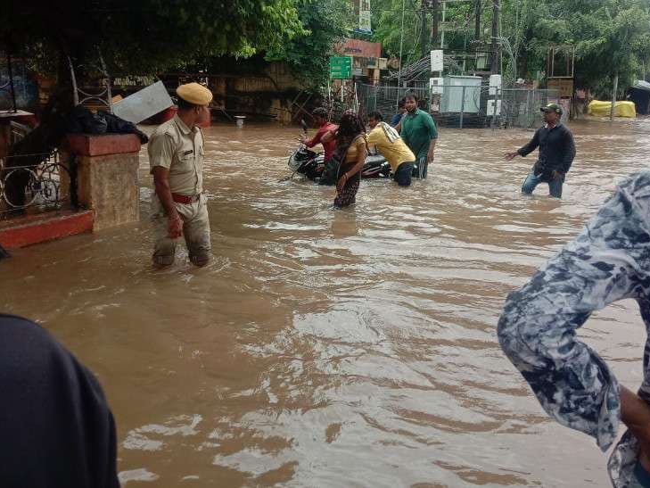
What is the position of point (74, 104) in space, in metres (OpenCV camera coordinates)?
(-2.94, -1.63, 8.19)

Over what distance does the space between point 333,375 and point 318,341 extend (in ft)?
1.87

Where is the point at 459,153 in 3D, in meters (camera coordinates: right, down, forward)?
(3.40, -2.27, 17.36)

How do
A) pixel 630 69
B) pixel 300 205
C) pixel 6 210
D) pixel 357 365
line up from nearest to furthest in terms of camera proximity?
pixel 357 365 < pixel 6 210 < pixel 300 205 < pixel 630 69

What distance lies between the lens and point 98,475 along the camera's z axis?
1011 mm

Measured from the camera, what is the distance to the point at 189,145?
19.0ft

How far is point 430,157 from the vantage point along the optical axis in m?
12.0

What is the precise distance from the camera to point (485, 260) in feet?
23.1

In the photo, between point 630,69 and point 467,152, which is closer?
point 467,152

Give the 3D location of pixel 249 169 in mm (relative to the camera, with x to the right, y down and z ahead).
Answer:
(-1507, -1490, 13794)

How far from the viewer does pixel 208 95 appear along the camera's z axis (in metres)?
5.63

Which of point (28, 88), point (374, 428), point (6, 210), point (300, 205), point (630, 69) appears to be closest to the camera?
point (374, 428)

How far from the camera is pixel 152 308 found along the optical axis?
17.8ft

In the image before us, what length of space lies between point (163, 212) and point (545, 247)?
4.20 meters

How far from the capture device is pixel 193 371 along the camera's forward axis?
4268 millimetres

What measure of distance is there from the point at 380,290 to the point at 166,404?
8.40ft

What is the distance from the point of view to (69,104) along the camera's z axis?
321 inches

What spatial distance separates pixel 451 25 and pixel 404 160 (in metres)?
25.9

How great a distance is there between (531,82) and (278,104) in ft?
46.1

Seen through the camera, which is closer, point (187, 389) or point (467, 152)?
point (187, 389)

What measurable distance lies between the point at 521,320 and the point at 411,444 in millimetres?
2337

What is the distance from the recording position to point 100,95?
28.7ft
